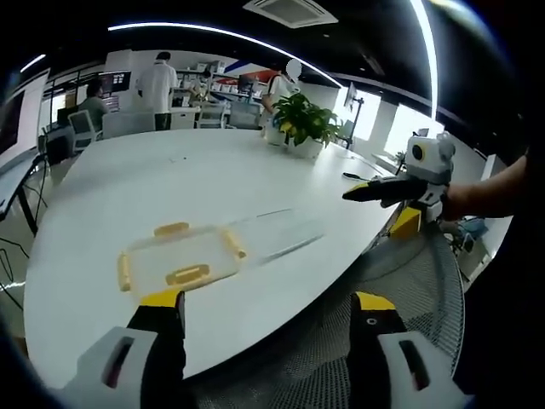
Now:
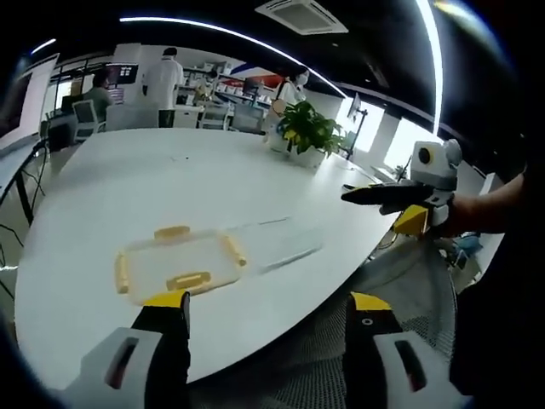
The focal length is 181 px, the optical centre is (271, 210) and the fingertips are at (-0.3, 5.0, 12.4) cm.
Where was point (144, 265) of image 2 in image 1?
[145, 263]
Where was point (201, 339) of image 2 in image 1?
[199, 333]
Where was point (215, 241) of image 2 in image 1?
[214, 236]
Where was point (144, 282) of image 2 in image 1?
[145, 279]
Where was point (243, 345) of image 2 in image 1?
[242, 338]
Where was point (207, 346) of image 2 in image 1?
[206, 340]
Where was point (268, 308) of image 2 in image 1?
[268, 299]
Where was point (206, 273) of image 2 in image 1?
[205, 265]
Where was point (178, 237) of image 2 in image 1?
[177, 233]
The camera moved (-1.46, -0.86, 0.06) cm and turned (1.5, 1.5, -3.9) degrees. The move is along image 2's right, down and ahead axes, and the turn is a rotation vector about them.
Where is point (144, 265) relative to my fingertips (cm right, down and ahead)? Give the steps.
In image 1: (145, 263)
Lens distortion: too large to triangulate
Estimated depth ≈ 21.1 cm
Right of the camera ≈ -18.9 cm
Down from the camera ≈ 8.3 cm
Offset = (right, down, depth) − fingertips = (-18.9, 8.3, 21.1) − (-0.3, 5.0, 12.4) = (-18.6, 3.3, 8.7) cm
Is that point where the fingertips would close? no
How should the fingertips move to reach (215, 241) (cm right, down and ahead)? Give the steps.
In image 1: (214, 236)
Lens distortion: small
With the camera's turn undone = (214, 236) rotated by (-1.5, -1.5, 3.9) degrees = (207, 237)
Parallax in x = 207 − 215 = -8 px, too small to triangulate
Estimated depth ≈ 30.7 cm
Right of the camera ≈ -9.8 cm
Down from the camera ≈ 5.6 cm
Offset = (right, down, depth) − fingertips = (-9.8, 5.6, 30.7) − (-0.3, 5.0, 12.4) = (-9.5, 0.6, 18.3) cm
Is that point where the fingertips would close? no
